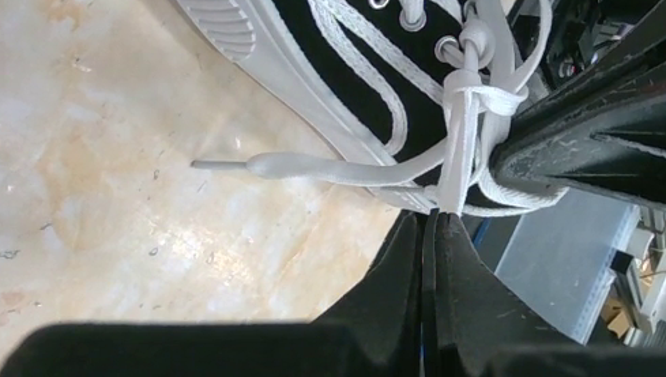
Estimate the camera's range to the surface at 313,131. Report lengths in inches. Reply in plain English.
The camera is 10.2 inches from the surface at 313,131.
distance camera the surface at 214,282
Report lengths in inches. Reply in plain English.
Depth: 9.7 inches.
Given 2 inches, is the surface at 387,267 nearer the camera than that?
No.
